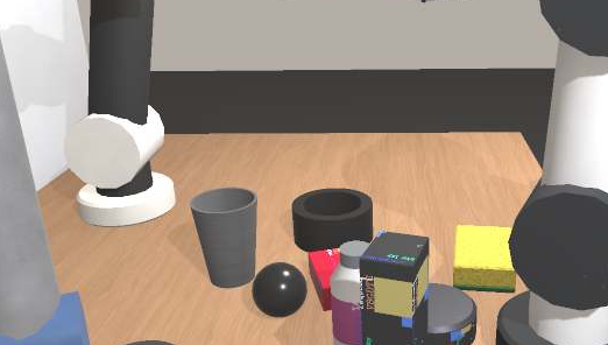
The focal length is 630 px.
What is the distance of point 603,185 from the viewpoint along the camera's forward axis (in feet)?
1.52

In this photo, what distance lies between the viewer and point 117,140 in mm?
861

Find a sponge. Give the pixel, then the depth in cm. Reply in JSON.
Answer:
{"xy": [483, 259], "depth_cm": 68.1}

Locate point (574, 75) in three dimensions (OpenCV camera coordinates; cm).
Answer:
(20.0, -7.2, 45.1)

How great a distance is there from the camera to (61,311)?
396 millimetres

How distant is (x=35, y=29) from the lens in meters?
1.11

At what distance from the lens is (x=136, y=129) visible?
0.88 meters

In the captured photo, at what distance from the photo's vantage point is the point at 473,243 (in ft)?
2.36

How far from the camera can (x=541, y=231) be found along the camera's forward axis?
48.2cm

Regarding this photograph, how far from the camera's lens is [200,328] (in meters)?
0.66

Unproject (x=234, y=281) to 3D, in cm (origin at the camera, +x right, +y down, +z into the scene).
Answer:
(-7.7, 12.2, 72.1)
